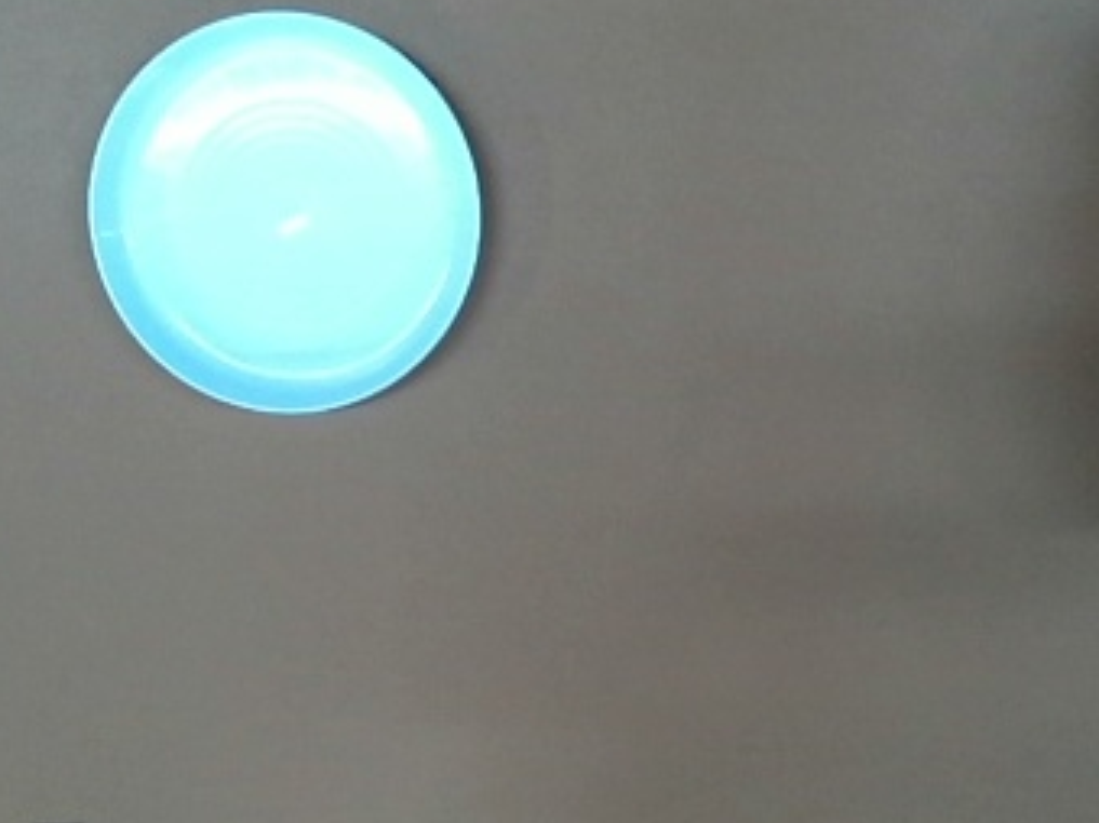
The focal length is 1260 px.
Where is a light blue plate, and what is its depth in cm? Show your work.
Position in the image: (286, 179)
Opposite edges: (285, 14), (285, 413)
Size in pixels = 413 - 14 = 399 px
Physical size ≈ 18.6 cm
Depth = focal length * physical size / size in pixels = 1260 * 18.6 / 399 = 58.7 cm
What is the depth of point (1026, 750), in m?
0.635
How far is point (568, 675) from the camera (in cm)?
64.0
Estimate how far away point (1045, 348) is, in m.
0.598
